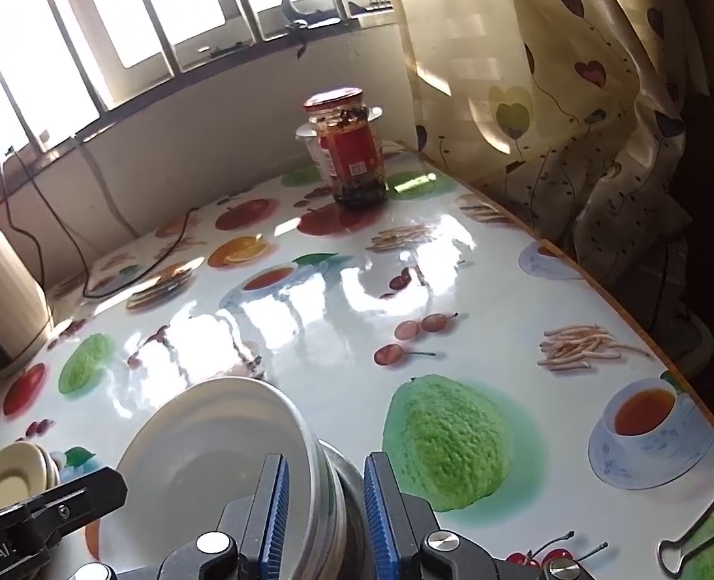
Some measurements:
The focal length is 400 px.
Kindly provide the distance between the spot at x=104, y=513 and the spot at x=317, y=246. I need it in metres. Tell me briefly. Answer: Approximately 0.329 metres.
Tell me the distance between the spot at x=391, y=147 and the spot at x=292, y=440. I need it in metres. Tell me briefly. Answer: Straight line: 0.565 metres.
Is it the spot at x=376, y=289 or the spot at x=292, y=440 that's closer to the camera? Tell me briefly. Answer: The spot at x=292, y=440, I think.
